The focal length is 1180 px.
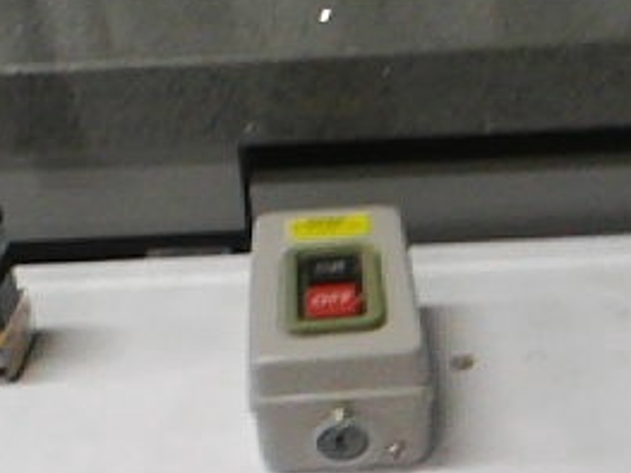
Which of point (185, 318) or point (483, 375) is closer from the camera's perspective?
point (483, 375)

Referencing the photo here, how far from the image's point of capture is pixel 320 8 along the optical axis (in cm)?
54.9

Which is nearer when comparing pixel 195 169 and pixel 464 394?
pixel 464 394

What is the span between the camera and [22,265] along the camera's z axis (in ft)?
1.77

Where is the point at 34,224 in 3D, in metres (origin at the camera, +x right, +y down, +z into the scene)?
(-0.130, -0.005, 0.546)

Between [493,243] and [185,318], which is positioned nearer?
[185,318]

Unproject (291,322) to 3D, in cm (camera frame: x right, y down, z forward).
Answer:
(-0.8, 2.9, 39.3)

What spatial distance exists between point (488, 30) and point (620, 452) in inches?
7.66

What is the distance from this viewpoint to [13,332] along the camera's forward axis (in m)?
0.46

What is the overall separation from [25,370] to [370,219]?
0.488ft

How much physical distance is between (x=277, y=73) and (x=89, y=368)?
14.4 cm

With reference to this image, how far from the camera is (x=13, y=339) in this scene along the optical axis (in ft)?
1.50

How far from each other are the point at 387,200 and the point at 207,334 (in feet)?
0.37

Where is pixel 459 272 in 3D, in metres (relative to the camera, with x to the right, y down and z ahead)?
(0.063, 0.016, 0.516)

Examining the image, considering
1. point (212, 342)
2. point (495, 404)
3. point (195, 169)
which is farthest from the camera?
point (195, 169)

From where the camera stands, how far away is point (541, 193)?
1.770 ft

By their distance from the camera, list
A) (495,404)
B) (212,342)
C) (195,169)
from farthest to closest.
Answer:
(195,169) > (212,342) > (495,404)

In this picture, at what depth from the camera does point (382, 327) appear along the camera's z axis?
1.285 feet

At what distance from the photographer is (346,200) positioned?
1.775 ft

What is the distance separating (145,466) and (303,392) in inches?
2.67

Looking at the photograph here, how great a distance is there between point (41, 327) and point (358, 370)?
170 mm

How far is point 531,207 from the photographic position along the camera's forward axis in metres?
0.54

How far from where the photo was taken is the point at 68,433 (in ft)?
1.40
